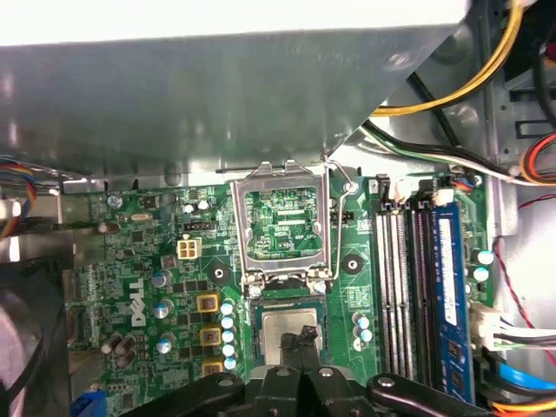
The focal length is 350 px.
Length of the straight line joining the cpu at <280, 328> and the green motherboard at <148, 287>? Use cm.
7.6
Is it the green motherboard at <148, 287> or pixel <238, 57> that's closer to the camera?
pixel <238, 57>
Let me know the depth of the cpu at <280, 328>. Use cm.
18.5
Which is farther away in this picture, pixel <539, 291> or pixel <151, 120>?
pixel <539, 291>
How far away does pixel <483, 195> sit from the point where this was shot? Use cm.
19.7
Tell me the distance between the camera and pixel <286, 295>. Use cm.
19.2
What's the camera depth reading for pixel <197, 73>? Use cm.
6.7
Tell me how far into the scene pixel <515, 293> sits, measured from the camera. Use cm.
21.1
